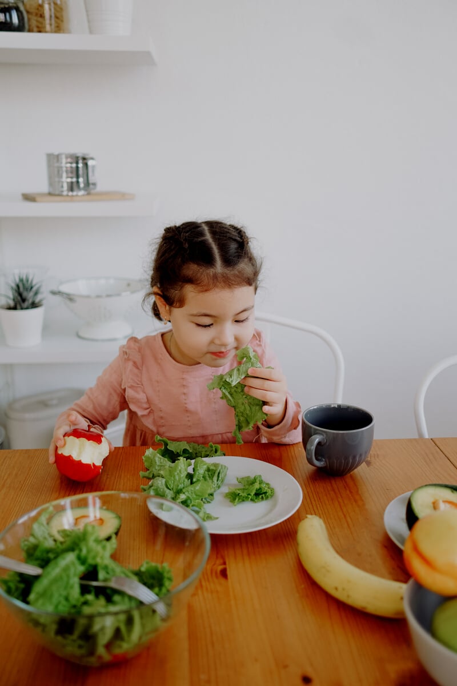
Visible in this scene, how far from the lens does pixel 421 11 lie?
7.22ft

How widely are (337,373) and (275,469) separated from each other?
0.66 m

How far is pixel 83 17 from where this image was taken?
2.12 metres

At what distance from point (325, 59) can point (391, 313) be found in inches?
38.4

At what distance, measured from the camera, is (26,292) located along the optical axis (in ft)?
7.11

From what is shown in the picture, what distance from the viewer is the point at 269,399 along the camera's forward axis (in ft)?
3.84

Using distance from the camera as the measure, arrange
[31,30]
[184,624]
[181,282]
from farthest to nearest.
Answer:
[31,30], [181,282], [184,624]

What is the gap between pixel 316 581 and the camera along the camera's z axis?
2.57 feet

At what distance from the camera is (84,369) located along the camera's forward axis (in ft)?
8.23

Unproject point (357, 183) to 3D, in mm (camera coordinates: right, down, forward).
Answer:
(483, -599, 2367)

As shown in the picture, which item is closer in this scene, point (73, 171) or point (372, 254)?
point (73, 171)

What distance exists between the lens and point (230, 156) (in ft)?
7.61

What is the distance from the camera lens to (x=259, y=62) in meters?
2.23

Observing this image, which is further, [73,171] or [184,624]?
[73,171]

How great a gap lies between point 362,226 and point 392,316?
1.25ft

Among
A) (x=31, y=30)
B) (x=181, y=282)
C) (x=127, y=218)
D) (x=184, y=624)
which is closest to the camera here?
(x=184, y=624)

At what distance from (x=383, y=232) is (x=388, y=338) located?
42 centimetres

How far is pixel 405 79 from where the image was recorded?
7.43 feet

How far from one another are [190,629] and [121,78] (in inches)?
78.2

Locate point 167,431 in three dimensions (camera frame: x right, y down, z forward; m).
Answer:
(-0.14, 0.21, 1.47)

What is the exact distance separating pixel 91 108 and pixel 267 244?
2.61ft

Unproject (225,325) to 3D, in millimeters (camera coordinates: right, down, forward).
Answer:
(-6, -35, 1281)

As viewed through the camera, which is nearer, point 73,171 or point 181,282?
point 181,282
